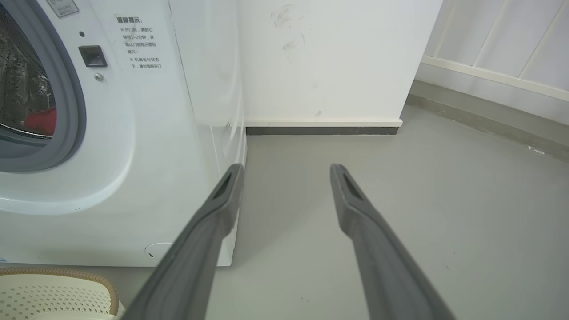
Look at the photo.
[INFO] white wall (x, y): (334, 57)
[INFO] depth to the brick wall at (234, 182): Not visible
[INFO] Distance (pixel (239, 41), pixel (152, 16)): 63.6 cm
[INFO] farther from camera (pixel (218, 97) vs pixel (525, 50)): Pixel (525, 50)
